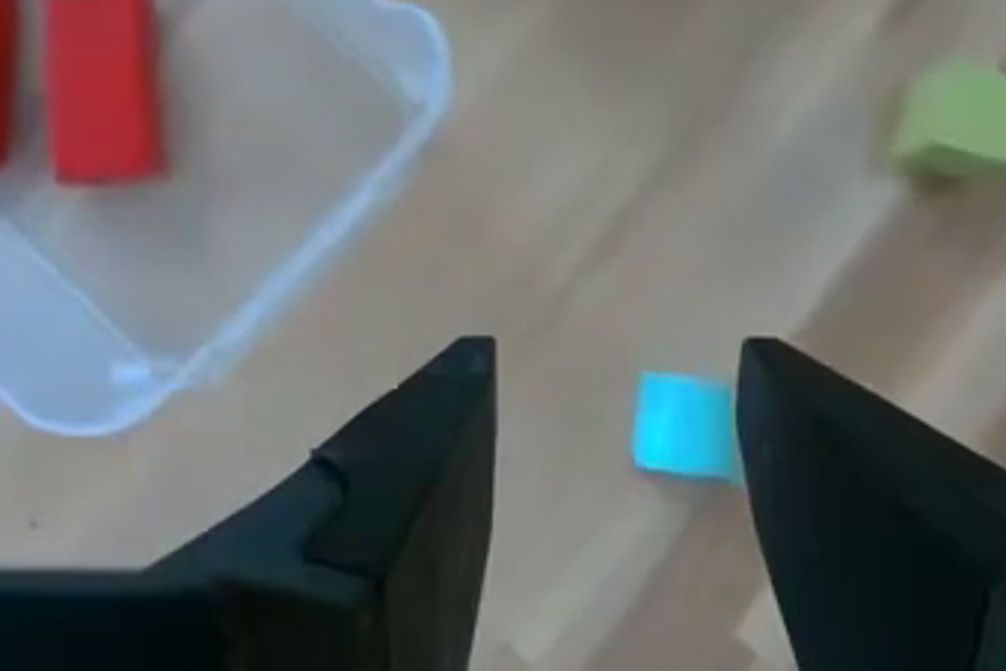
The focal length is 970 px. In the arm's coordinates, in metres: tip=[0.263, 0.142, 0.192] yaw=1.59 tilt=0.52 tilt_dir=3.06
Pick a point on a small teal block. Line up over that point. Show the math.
Small teal block: at (686, 429)
Going straight down, the gripper lands at: (543, 384)
Error right in the picture ~ 0.044 m
Error up in the picture ~ -0.014 m
Picture right, in the arm's axes = (cos(yaw), sin(yaw)) = (cos(1.59), sin(1.59)) = (-0.019, 1.000)
Picture up, in the arm's axes = (-sin(yaw), cos(yaw)) = (-1.000, -0.019)
Move = error right * picture right + error up * picture up = 0.044 * (-0.019, 1.000) + (-0.014) * (-1.000, -0.019) = (0.013, 0.044) m
New position = tip + move = (0.263, 0.142) + (0.013, 0.044) = (0.276, 0.186) m
Length of the move = sqrt(0.013**2 + 0.044**2) = 0.046 m
Lined up before the move (within 0.02 m)? 0.046 >= 0.02, so no
